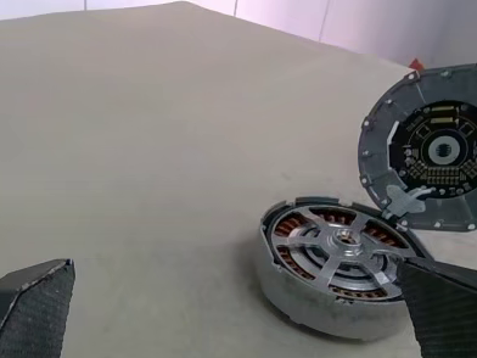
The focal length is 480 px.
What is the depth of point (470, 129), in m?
0.21
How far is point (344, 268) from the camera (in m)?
0.24
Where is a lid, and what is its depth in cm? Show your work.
Pixel: (454, 140)
Edges: (452, 67), (452, 230)
Size in pixels = 230 - 67 = 163 px
Physical size ≈ 8.0 cm
Distance = focal length × physical size / size in pixels = 480 × 8.0 / 163 = 23.6 cm
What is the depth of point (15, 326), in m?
0.07
